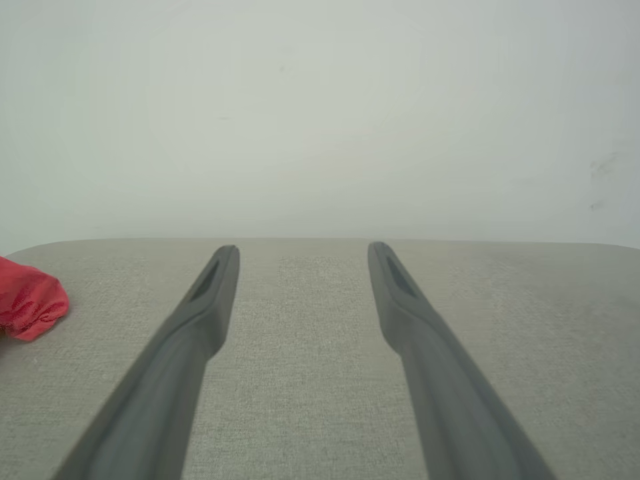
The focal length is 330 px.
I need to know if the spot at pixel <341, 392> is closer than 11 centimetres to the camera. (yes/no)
no
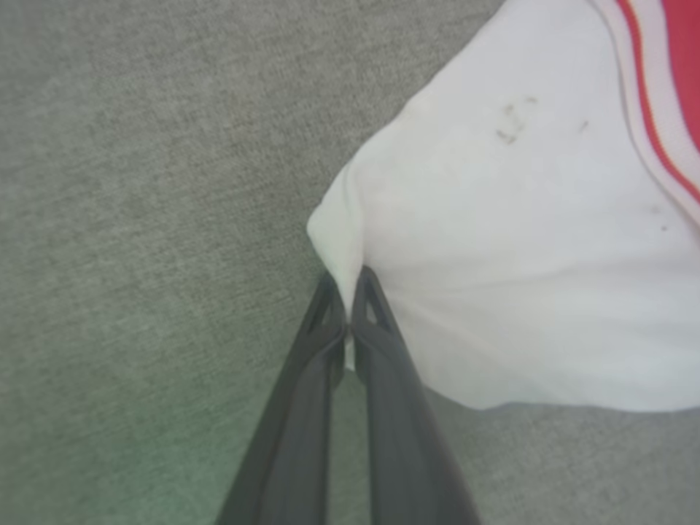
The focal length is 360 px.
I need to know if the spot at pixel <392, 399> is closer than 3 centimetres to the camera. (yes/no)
no
